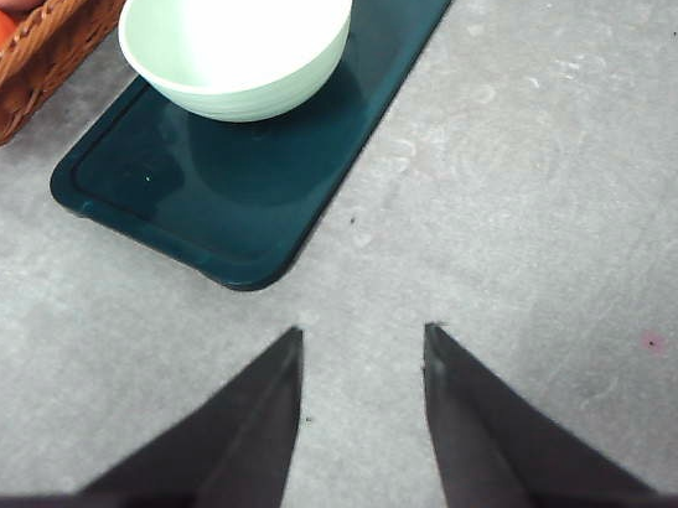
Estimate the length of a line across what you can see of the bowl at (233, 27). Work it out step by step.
Real span ≈ 12.7 cm
Opposite edges: (119, 25), (348, 25)
Span in pixels = 348 - 119 = 229 px
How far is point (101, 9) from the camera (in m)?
0.382
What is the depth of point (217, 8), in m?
0.360
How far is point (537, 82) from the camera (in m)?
0.347
